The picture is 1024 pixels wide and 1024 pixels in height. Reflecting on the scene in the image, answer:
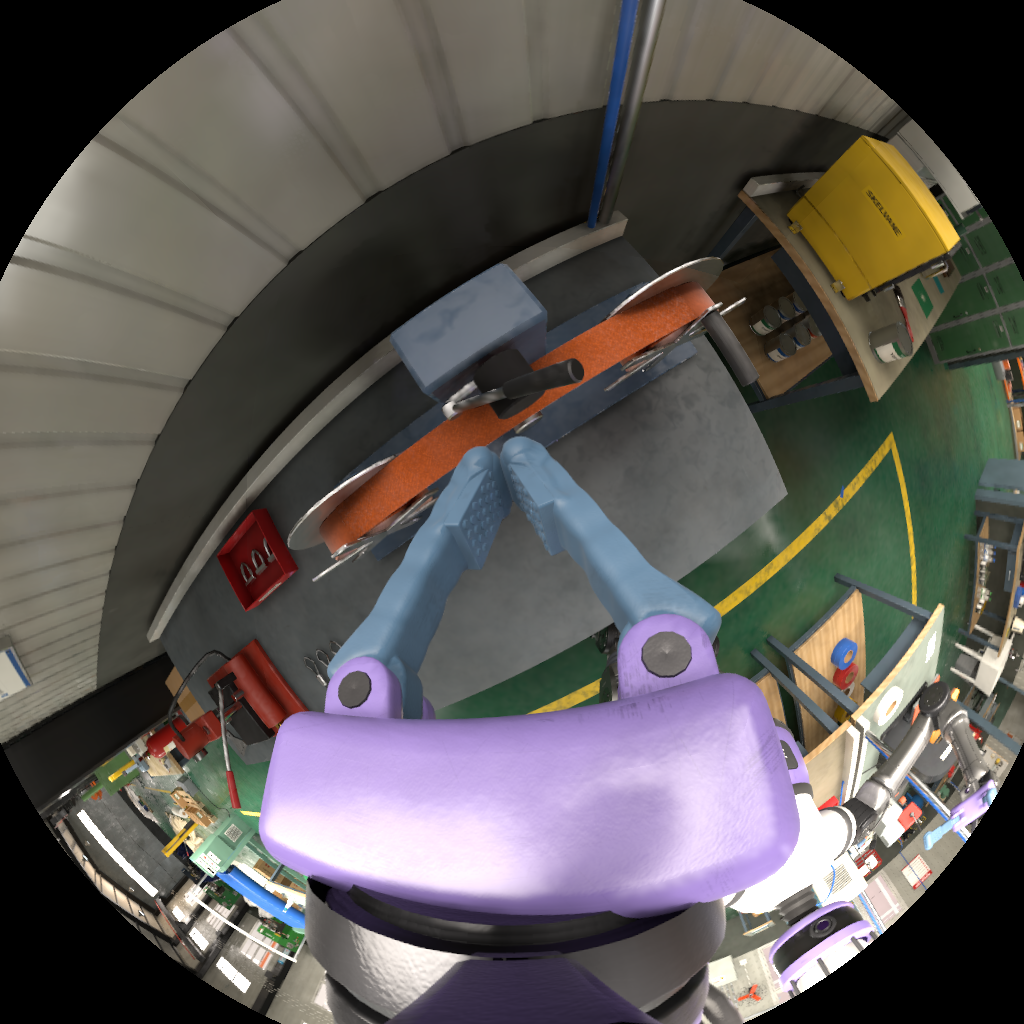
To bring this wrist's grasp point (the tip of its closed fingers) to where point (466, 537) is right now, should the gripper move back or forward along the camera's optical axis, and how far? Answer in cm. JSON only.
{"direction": "back", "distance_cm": 3.2}

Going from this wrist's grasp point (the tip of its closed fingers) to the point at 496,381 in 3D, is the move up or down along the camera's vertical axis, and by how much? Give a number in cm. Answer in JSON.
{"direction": "up", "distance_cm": 7.8}

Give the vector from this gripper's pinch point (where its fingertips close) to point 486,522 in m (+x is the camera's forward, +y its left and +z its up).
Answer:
(-0.019, 0.007, -0.020)

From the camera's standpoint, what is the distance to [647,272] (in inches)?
21.14

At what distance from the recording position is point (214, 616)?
73.0cm

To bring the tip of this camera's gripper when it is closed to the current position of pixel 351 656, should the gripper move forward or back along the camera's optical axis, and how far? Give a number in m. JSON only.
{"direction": "back", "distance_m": 0.063}

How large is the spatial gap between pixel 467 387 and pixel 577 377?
0.376ft

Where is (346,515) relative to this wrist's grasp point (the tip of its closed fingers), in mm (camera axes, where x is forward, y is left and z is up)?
(214, 183, -20)

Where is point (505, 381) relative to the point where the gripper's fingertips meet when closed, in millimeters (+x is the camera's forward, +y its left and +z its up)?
(97, 2, 78)

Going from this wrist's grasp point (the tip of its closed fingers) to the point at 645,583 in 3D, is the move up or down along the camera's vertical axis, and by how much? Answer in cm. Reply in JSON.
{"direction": "down", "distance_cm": 3.2}

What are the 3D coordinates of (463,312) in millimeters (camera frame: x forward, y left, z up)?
(238, 39, 161)

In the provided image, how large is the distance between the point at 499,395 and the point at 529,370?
41 mm

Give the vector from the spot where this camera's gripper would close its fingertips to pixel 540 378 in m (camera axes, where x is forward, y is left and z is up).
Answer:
(0.049, -0.019, 0.060)

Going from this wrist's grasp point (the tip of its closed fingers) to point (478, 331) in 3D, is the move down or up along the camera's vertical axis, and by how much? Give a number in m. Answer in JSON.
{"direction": "up", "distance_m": 0.125}

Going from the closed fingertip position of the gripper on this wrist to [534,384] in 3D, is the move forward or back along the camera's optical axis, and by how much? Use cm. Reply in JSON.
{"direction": "forward", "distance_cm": 5.4}

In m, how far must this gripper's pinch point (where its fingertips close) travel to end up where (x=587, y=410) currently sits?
0.49

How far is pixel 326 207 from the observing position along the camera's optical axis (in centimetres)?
23.8

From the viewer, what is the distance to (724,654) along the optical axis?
142.3 centimetres

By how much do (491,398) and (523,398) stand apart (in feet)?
0.08

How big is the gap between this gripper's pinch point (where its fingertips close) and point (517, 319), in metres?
0.17
